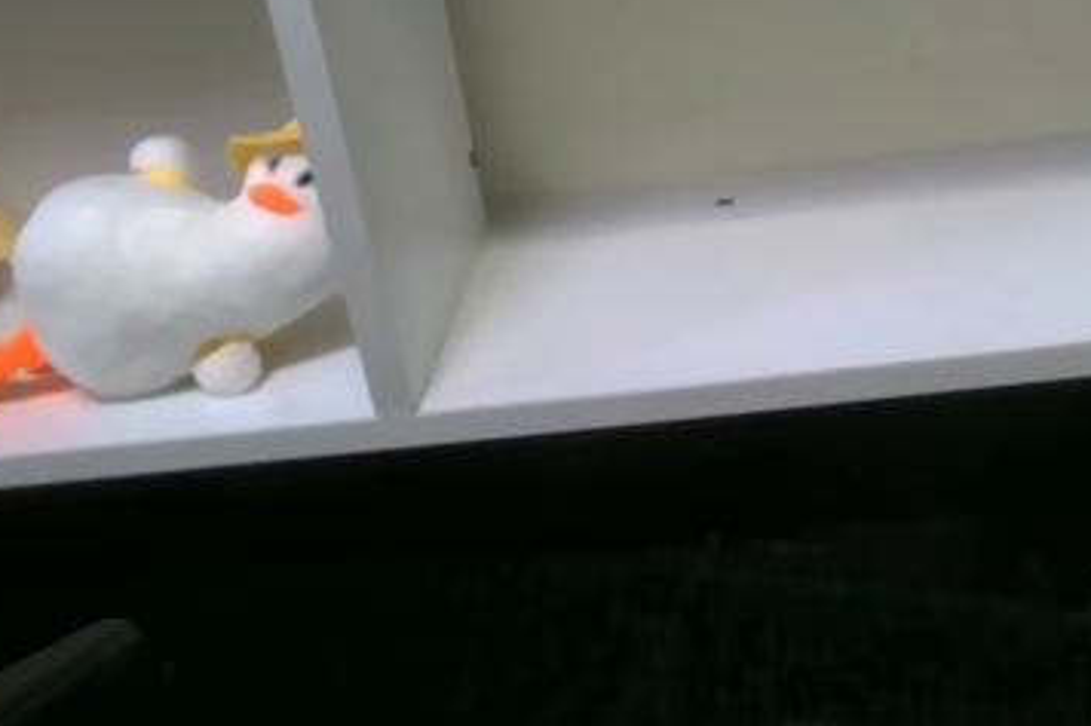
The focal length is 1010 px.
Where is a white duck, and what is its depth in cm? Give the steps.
Pixel: (167, 274)
Edge pixels: (96, 178), (118, 397)
Span in pixels = √((118 − 96)² + (397 − 178)²) = 220 px
Physical span ≈ 7.6 cm
Distance = focal length × physical span ÷ span in pixels = 1010 × 7.6 ÷ 220 = 34.9 cm
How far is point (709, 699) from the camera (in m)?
0.32
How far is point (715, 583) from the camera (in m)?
0.36
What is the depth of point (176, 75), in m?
0.43
